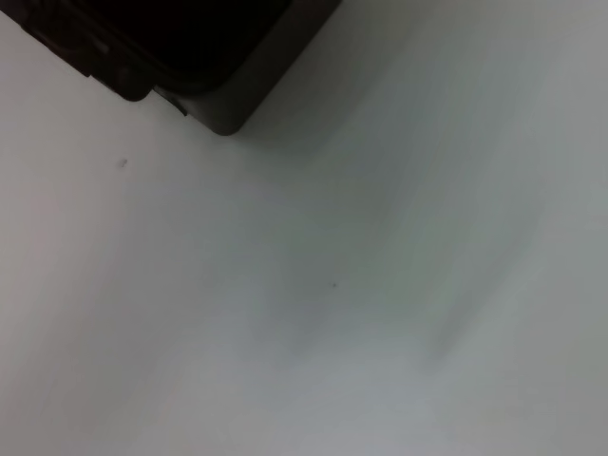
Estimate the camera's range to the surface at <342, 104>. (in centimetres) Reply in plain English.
The camera is separated from the surface at <342, 104> by 28.6 cm.
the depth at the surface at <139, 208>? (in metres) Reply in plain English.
The range from the camera to the surface at <139, 208> is 0.287 m.
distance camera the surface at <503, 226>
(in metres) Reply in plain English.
The estimated depth of the surface at <503, 226> from the camera is 0.294 m.
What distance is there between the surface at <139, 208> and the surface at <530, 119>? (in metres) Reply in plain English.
The surface at <139, 208> and the surface at <530, 119> sit about 0.196 m from each other.
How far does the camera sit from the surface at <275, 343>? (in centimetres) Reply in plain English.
From the viewpoint of this photo, the surface at <275, 343> is 29.1 cm away.
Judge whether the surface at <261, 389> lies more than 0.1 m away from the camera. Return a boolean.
true
